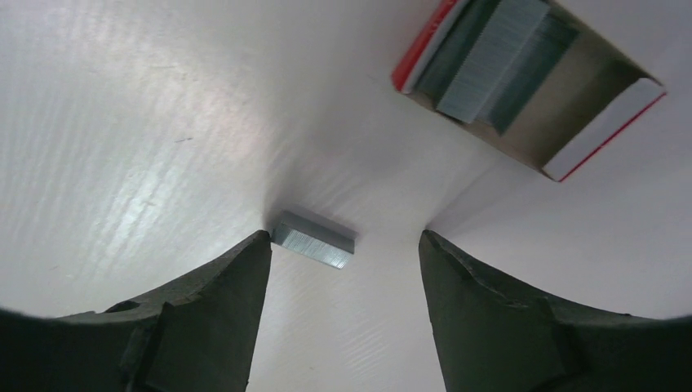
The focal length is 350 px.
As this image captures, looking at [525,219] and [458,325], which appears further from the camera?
[525,219]

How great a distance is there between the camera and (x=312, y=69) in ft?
0.35

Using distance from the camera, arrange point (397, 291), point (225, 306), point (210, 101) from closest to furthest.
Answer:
point (225, 306) → point (210, 101) → point (397, 291)

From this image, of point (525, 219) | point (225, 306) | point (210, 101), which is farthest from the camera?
point (525, 219)

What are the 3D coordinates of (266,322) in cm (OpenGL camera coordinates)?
(-4.6, -7.0, -19.5)

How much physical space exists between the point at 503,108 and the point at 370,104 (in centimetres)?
4.2

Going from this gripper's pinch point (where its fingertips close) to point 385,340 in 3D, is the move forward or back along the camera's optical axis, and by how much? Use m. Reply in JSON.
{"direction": "forward", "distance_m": 0.054}

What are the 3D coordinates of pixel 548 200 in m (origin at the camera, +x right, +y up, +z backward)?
(0.078, -0.002, -0.136)

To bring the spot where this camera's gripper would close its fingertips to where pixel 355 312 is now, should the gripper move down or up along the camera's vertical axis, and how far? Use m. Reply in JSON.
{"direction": "down", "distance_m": 0.045}

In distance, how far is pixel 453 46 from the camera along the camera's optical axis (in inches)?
3.88

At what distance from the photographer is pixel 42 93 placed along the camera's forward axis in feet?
0.38

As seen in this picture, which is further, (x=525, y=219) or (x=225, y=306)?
(x=525, y=219)

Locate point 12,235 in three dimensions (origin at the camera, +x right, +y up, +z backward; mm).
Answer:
(-152, -18, -157)

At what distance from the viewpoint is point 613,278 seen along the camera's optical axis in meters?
0.16

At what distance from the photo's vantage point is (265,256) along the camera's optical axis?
0.14m

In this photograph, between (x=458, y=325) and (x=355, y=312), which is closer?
(x=458, y=325)

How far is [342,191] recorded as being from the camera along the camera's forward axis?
0.14m

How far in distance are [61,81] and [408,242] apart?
0.14 meters

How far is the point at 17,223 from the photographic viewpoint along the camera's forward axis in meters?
0.15

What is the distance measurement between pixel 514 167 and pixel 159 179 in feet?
0.44

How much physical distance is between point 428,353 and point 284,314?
9.1 centimetres

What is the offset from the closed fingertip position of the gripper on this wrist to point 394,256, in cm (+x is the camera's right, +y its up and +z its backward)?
(2.2, -1.0, -0.9)

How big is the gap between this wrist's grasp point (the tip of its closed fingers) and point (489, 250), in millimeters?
64

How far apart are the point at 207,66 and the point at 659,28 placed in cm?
13.1

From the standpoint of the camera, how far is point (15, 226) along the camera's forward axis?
6.05 inches

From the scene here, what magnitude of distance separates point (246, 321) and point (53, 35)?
10.4 centimetres

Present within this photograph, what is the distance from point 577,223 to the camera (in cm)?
14.3
